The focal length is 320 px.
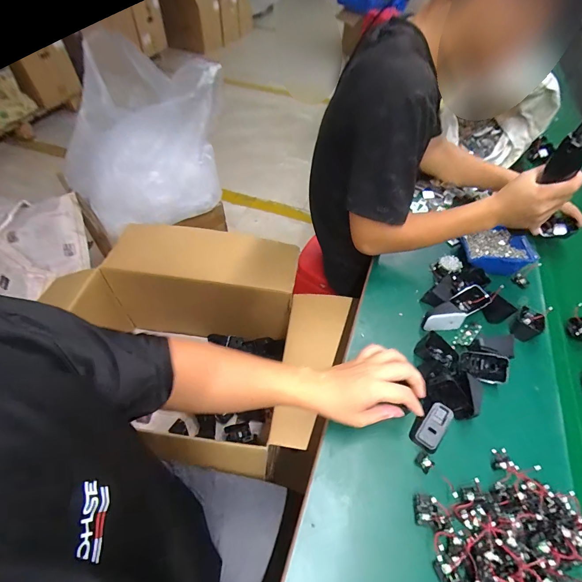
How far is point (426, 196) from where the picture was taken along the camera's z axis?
0.815 meters

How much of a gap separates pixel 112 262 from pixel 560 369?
3.083 ft

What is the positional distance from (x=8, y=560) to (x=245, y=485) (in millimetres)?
443

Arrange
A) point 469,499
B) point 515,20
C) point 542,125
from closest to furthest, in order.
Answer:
point 469,499, point 515,20, point 542,125

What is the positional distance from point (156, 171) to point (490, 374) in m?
0.837

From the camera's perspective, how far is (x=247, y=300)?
2.646 feet

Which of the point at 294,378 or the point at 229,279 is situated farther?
the point at 229,279

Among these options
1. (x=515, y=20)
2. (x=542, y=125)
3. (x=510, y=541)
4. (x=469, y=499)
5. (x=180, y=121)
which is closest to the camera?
(x=510, y=541)

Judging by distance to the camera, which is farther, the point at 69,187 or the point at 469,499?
the point at 69,187

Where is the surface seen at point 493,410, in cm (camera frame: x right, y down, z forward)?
(31.6, 18.7, 49.9)

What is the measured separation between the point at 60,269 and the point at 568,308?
4.032ft

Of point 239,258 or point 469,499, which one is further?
point 239,258

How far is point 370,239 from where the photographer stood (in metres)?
0.629

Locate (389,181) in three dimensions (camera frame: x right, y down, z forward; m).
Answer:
(0.163, -0.181, 0.528)

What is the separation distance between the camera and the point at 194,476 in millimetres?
550

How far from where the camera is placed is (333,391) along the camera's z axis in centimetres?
42.6

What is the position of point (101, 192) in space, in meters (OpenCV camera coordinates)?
(-0.506, -0.263, 0.850)

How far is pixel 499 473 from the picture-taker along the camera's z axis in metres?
0.445

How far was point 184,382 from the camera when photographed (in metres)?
0.428

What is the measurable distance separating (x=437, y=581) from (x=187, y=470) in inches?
15.72

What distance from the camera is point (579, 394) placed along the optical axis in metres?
0.521

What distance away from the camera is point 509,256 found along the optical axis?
64.3 cm

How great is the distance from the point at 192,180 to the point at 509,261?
764 mm
